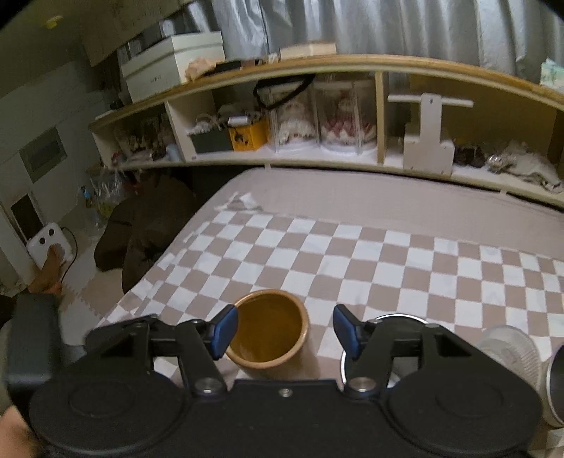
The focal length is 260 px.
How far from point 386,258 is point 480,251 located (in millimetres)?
165

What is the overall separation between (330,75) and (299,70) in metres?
0.101

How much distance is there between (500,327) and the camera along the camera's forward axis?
0.484ft

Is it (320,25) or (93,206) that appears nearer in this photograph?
(320,25)

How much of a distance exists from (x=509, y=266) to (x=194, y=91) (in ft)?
2.980

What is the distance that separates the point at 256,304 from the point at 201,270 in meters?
0.228

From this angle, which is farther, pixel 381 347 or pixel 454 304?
pixel 454 304

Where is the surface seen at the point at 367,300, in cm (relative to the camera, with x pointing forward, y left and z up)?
(32.4, -10.4, -7.2)

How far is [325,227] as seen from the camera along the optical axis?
17.31 inches

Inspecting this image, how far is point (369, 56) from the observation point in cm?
46.0

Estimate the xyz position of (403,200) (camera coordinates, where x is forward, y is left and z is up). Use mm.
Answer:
(536, -256, 97)

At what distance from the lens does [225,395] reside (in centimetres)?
5.4

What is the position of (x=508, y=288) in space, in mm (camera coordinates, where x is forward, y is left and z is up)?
(275, -319, -62)

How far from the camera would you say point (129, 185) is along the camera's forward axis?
1162 millimetres

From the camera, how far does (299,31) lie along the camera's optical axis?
0.720 metres

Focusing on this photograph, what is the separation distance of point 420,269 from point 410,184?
327 mm

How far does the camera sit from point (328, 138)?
2.414ft

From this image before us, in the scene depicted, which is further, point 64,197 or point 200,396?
point 64,197

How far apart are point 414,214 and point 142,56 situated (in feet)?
3.175

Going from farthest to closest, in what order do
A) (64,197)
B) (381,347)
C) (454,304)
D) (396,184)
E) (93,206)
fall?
(64,197) > (93,206) > (396,184) > (454,304) > (381,347)

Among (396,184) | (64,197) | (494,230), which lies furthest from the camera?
(64,197)

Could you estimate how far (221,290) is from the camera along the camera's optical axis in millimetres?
382

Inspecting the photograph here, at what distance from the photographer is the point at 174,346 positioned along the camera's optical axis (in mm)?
82
